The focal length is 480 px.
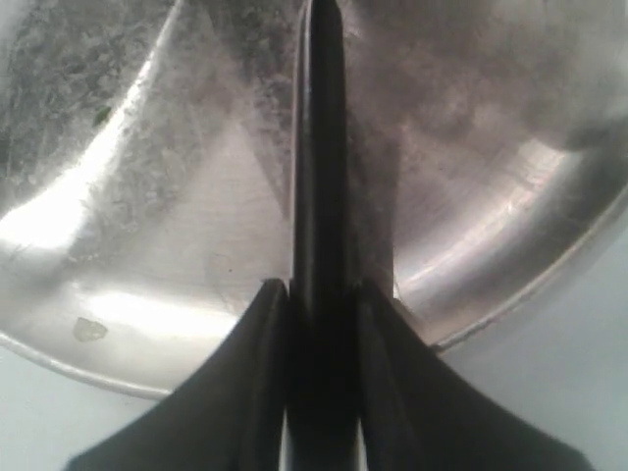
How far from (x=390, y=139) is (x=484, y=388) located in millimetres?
74

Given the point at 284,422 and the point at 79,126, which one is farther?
the point at 79,126

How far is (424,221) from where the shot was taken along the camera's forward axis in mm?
137

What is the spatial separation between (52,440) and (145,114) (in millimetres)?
105

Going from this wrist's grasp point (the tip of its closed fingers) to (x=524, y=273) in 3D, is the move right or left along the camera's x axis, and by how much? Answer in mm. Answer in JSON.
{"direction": "right", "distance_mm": 55}

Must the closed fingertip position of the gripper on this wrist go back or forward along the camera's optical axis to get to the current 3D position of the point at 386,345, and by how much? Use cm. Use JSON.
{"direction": "back", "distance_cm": 2.6}

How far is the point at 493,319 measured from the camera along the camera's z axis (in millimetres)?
132

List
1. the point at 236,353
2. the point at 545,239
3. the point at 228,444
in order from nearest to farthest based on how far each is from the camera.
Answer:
1. the point at 228,444
2. the point at 236,353
3. the point at 545,239

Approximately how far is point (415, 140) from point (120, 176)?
8.8 cm

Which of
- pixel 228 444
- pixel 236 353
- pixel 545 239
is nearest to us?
pixel 228 444

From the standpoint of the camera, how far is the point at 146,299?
0.14 meters

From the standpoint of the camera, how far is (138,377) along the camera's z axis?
135 mm

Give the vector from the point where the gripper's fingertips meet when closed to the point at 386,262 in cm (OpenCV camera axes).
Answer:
(1.9, -2.1, 1.8)

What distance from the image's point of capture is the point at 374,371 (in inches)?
3.80

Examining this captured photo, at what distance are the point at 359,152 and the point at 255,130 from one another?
3.1 centimetres

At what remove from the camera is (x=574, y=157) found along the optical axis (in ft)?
0.43

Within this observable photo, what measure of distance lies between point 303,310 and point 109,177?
0.08m

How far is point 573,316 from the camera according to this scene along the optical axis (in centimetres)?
13.3

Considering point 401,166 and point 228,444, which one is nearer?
point 228,444

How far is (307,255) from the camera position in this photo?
11.3cm

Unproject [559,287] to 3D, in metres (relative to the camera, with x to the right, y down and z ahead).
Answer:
(0.066, 0.019, 0.131)

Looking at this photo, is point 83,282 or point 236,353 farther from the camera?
point 83,282

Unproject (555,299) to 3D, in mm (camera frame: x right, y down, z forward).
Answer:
(65, 23, 132)

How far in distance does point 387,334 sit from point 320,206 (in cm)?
3.4

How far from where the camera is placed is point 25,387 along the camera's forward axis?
6.05 inches

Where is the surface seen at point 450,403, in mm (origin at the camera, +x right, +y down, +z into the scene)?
(21, 28, 74)

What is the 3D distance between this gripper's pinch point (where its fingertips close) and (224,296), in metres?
0.04
